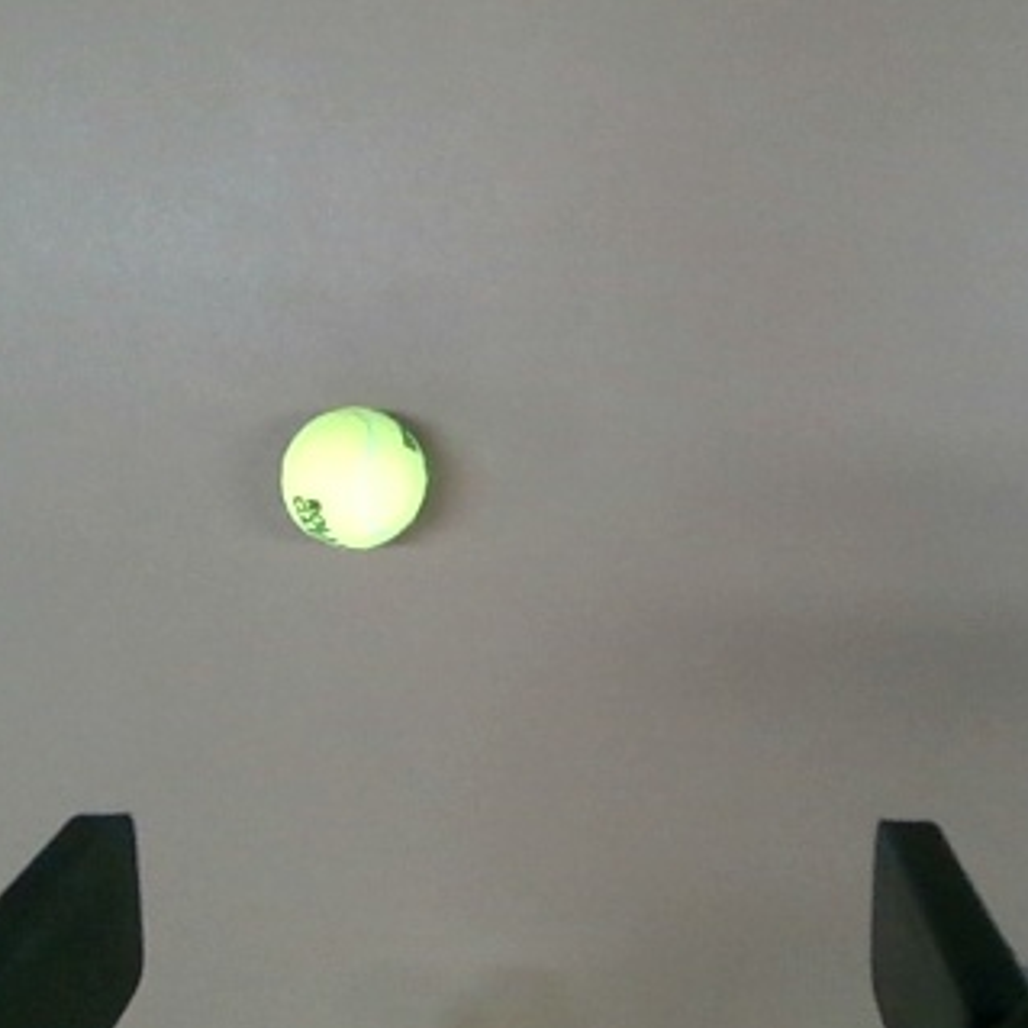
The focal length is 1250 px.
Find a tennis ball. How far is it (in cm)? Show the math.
Pixel: (356, 472)
Edge pixels: (285, 454), (420, 499)
Size in the image = √((420 - 285)² + (499 - 454)²) = 142 px
Actual size ≈ 6.6 cm
Distance = focal length · actual size / size in the image = 1250 · 6.6 / 142 = 58.1 cm
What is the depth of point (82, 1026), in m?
0.136
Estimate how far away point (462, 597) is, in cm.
63.9
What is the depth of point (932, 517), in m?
0.636
